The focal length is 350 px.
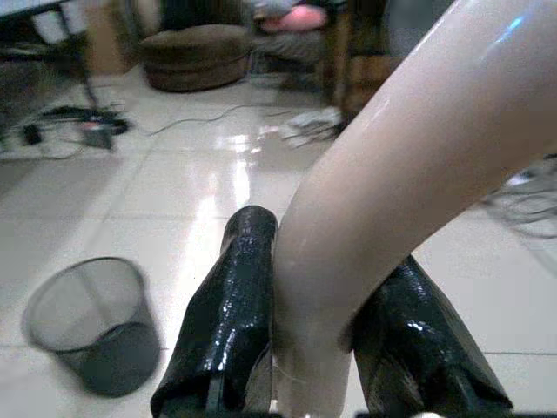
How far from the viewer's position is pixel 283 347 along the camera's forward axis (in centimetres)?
7.4

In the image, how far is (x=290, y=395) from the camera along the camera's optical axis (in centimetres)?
8.8

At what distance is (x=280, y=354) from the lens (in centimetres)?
7.6

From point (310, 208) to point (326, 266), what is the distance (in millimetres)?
10

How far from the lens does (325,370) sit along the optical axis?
78 mm

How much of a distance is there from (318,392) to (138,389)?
2.864 feet

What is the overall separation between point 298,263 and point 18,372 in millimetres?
1035

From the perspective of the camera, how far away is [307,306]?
0.065 m

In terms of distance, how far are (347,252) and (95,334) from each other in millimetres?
954

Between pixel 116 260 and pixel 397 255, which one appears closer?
pixel 397 255

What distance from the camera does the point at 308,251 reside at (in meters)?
0.061

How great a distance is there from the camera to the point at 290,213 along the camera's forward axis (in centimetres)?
6.7

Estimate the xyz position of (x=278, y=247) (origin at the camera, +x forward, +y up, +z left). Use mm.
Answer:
(68, -8, 0)

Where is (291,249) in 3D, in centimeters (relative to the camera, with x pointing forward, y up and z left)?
(6.4, -0.8, -0.2)

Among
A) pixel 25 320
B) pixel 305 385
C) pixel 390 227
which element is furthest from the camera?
pixel 25 320

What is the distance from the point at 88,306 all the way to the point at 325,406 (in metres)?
0.860

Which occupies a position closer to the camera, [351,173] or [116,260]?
[351,173]

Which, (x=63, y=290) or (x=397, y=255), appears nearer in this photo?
(x=397, y=255)

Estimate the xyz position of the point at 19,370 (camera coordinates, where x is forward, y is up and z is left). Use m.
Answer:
(0.820, -0.380, 0.596)

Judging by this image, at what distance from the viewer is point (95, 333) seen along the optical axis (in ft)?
2.769

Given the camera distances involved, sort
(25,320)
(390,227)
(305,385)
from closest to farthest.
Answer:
(390,227) → (305,385) → (25,320)

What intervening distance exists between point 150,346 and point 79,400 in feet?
0.643

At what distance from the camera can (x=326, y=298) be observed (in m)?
0.063
